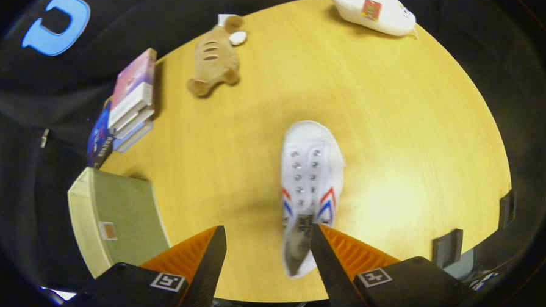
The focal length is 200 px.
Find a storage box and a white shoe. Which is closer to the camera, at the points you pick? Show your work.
Storage box: at (122, 218), depth ≈ 28.8 cm
White shoe: at (312, 168), depth ≈ 24.7 cm
Depths: 24.7 < 28.8
Answer: white shoe
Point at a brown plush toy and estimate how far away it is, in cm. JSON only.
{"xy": [215, 58], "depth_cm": 37.9}
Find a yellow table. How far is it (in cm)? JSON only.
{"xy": [409, 124], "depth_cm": 25.6}
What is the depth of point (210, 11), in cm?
49.3
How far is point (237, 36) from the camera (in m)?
0.419
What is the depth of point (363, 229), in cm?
24.8
